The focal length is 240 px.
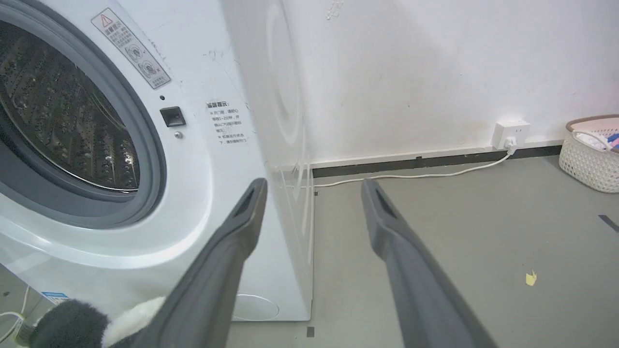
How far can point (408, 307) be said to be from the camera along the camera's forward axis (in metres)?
0.065

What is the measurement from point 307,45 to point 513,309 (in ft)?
2.652

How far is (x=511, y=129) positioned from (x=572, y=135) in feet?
0.557

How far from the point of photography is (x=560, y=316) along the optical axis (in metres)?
0.435

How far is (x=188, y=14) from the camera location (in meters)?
0.191

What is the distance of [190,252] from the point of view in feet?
1.194

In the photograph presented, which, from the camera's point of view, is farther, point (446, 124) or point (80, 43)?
point (446, 124)

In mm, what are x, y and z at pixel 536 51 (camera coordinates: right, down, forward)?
(662, -348, 651)

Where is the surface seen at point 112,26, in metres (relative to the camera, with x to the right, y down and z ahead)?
(-0.184, -0.137, 0.215)

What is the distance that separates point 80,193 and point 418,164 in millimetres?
931

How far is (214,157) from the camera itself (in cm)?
26.8

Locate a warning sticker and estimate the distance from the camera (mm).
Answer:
(131, 48), 225 mm

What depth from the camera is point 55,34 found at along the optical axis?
217 millimetres

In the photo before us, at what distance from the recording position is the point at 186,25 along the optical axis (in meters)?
0.196

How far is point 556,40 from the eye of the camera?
63.1 centimetres

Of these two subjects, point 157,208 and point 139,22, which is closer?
point 139,22

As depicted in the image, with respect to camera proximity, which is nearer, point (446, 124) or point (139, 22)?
point (139, 22)

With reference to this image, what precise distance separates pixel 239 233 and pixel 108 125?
0.550m
